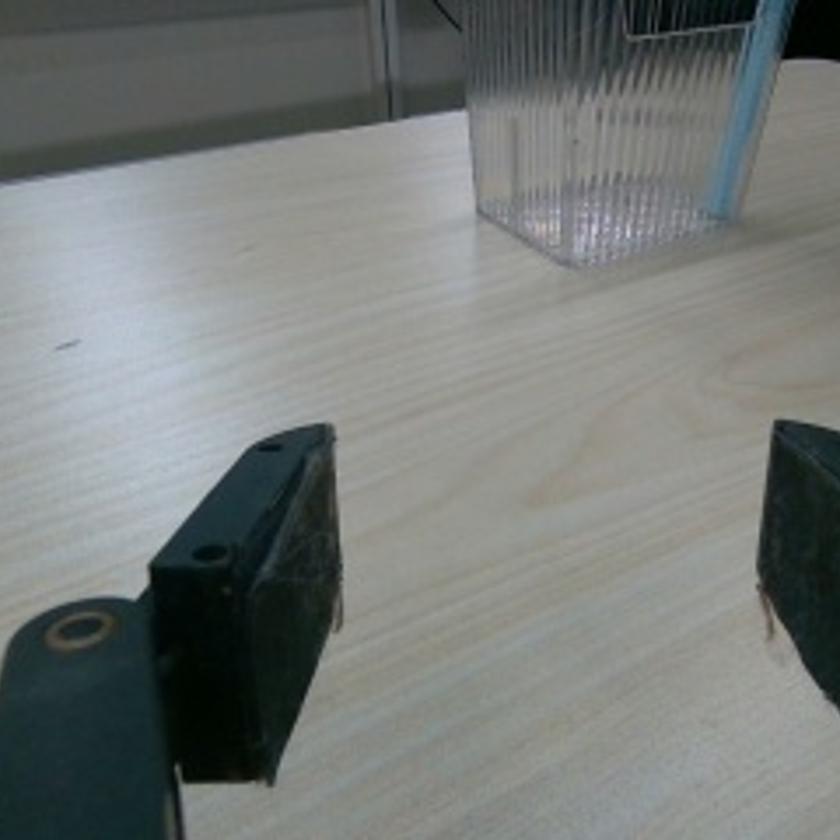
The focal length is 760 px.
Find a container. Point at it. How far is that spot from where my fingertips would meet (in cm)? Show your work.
Where the fingertips would meet: pixel (562, 462), depth ≈ 11.2 cm
Container: pixel (610, 120), depth ≈ 27.3 cm
Forward = object depth − fingertip depth = 27.3 − 11.2 = 16.1 cm
Right of the fingertips ≈ 3.3 cm
Down from the fingertips ≈ -11.4 cm
Total distance = √(forward² + right² + down²) = √(16.1² + 3.3² + (-11.4)²) = 20.0 cm
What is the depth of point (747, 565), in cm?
17.7
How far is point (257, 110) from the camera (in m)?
1.416
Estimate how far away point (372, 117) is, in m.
1.545
